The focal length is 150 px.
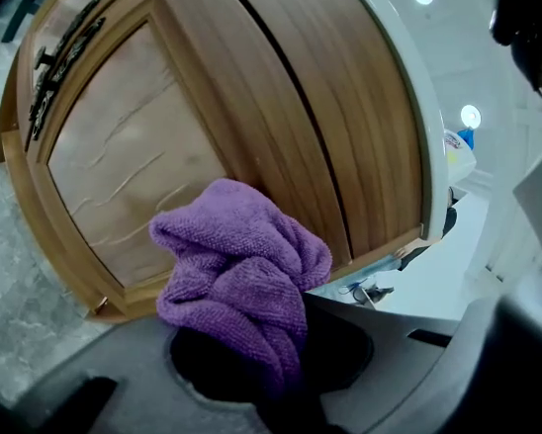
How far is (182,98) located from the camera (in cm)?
6.0

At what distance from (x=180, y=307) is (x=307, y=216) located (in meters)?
0.081

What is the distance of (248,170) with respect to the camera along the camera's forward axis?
0.247 feet

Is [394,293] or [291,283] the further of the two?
[394,293]

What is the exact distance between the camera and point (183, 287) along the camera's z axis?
0.059 meters

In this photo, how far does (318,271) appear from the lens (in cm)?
8.1

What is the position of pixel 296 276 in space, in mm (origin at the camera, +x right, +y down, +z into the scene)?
(14, 32, 77)

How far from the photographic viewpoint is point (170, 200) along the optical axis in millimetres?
83

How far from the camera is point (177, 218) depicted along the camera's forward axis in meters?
0.065

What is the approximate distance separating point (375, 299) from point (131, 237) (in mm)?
1688

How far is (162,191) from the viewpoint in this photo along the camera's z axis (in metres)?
0.080

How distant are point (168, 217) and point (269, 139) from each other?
6.3cm

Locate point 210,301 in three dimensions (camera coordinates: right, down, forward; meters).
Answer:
(-0.028, 0.039, 0.061)

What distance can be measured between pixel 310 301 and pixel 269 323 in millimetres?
25

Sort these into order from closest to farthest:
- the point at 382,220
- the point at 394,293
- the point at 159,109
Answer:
1. the point at 159,109
2. the point at 382,220
3. the point at 394,293

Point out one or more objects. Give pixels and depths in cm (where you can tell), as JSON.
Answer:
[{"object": "cloth", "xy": [238, 274], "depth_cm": 6.5}, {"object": "wooden cabinet door", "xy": [118, 164]}]

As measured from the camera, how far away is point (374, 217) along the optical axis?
0.092m

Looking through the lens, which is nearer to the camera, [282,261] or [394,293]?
[282,261]
